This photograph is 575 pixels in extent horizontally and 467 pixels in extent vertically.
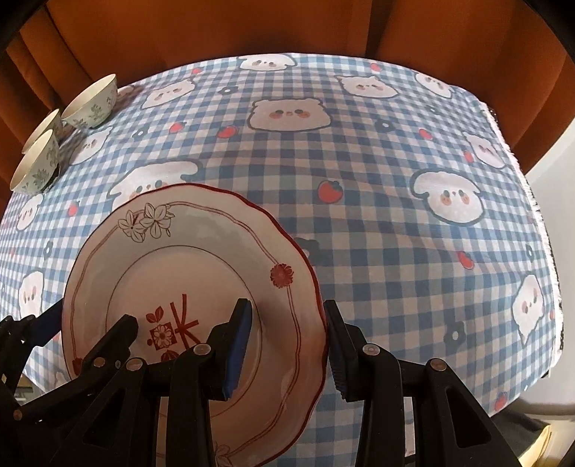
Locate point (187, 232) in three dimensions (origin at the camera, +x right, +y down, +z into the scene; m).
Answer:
(-0.061, -0.001, 0.132)

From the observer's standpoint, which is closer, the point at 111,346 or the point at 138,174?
the point at 111,346

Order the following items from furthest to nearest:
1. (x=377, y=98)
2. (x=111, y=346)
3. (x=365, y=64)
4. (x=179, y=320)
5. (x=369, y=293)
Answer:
(x=365, y=64) → (x=377, y=98) → (x=369, y=293) → (x=179, y=320) → (x=111, y=346)

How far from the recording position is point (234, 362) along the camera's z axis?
7.3cm

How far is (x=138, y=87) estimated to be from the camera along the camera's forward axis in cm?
33.2

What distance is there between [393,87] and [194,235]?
39.7 centimetres

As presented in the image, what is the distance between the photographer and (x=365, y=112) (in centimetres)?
26.9

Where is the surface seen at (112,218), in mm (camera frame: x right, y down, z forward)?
(-123, -13, 126)

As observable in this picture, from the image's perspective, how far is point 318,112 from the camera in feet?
0.863

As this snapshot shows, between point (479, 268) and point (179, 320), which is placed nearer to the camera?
point (179, 320)

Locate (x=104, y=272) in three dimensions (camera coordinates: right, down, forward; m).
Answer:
(-0.127, 0.025, 0.121)

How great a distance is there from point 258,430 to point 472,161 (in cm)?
39.2

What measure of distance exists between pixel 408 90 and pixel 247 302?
0.432 m

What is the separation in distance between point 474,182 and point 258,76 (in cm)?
35.9

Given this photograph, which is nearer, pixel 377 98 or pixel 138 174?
pixel 138 174

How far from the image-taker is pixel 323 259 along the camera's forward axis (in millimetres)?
180

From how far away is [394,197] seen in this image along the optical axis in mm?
206

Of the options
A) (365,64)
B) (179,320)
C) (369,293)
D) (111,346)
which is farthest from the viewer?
(365,64)

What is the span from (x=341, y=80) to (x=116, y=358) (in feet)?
1.406

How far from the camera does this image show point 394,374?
0.059 m

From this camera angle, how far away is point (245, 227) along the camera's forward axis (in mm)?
122

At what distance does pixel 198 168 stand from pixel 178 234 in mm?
112

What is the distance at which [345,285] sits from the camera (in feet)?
0.563
